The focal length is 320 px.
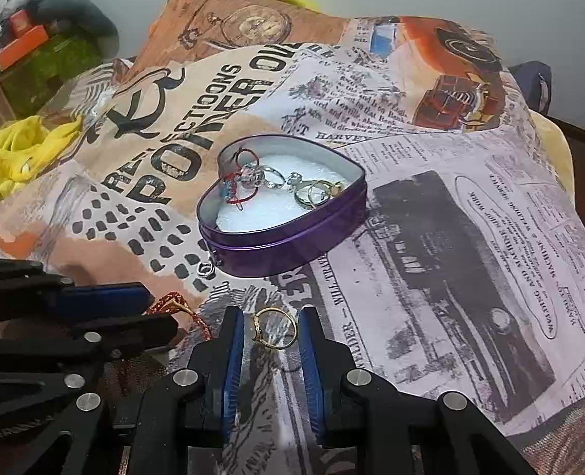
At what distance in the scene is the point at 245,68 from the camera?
0.319 m

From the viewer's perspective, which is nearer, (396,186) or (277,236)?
(277,236)

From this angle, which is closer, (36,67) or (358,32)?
(358,32)

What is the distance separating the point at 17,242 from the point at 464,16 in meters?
1.551

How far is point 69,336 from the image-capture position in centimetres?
10.0

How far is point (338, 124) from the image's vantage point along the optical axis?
10.84 inches

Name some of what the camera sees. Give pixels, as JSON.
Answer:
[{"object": "bracelet", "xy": [174, 301]}]

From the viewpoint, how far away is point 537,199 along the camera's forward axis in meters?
0.201

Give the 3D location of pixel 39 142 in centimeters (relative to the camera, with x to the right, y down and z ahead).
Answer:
(-54.2, -21.1, 50.3)

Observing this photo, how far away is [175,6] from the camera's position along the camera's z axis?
521mm

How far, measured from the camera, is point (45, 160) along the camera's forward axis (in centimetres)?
40.7

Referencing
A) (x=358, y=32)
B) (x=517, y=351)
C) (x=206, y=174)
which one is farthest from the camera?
(x=358, y=32)

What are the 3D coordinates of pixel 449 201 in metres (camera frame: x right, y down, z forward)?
(0.109, -0.025, 0.201)

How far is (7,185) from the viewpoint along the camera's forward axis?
1.331ft

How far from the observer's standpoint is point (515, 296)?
5.92 inches

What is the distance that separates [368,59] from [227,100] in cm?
28.8

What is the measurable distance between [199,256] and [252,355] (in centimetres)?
7.6

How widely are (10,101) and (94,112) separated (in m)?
1.239
